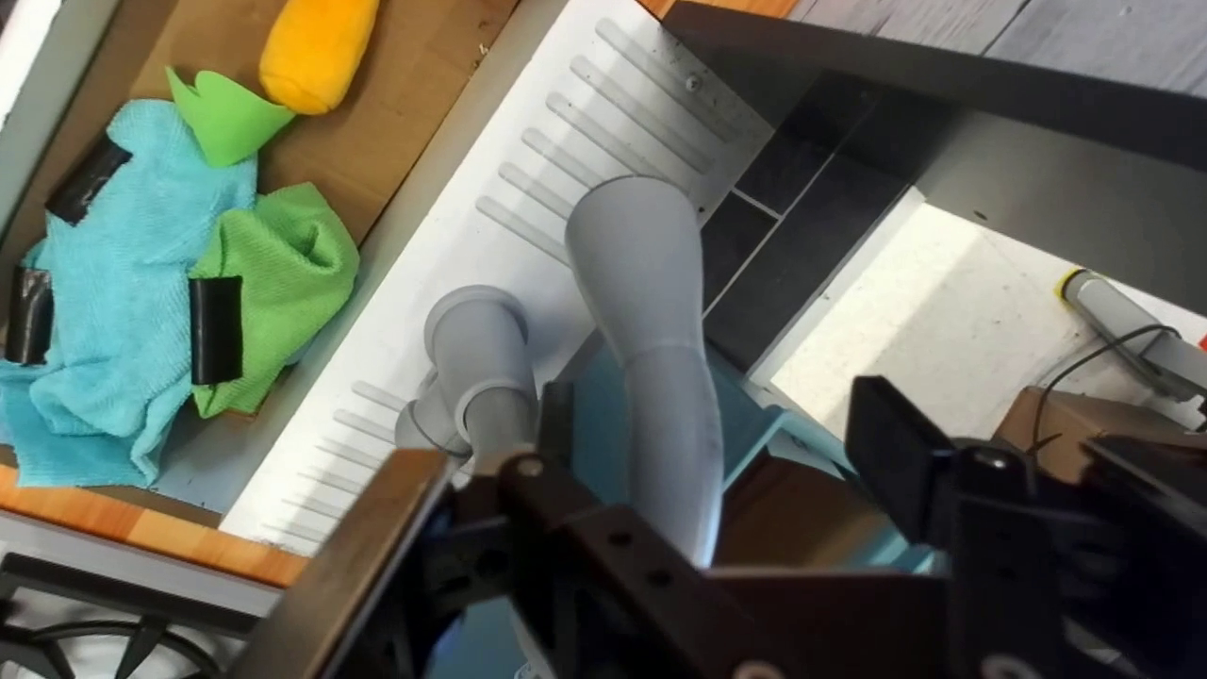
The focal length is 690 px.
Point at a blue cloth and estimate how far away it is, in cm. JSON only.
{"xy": [90, 404], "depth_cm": 33.5}
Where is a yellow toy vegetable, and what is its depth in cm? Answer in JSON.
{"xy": [316, 45], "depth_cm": 31.9}
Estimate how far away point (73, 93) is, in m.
0.316
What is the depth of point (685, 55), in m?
0.307
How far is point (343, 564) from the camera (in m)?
0.094
